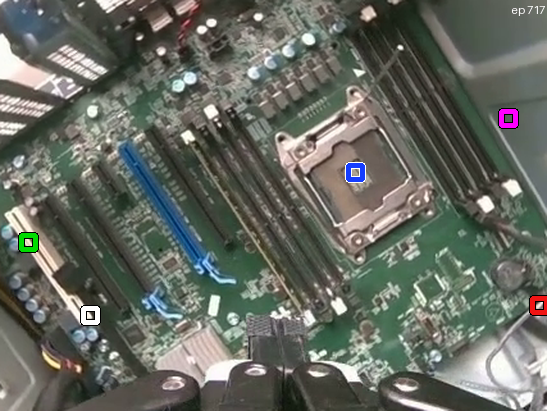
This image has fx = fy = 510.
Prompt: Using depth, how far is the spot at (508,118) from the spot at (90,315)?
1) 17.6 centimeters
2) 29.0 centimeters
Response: 2

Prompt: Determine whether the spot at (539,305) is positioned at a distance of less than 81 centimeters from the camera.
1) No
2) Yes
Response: 2

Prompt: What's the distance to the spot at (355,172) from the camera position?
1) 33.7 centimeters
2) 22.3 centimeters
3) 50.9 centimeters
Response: 1

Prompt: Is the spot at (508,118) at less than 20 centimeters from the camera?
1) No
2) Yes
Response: 1

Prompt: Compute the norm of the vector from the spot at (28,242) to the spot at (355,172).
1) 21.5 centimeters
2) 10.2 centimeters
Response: 1

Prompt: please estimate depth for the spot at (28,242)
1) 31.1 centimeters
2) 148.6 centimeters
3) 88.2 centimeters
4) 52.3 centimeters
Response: 1

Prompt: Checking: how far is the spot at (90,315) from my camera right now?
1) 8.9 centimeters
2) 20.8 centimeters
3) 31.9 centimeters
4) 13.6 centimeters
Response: 3

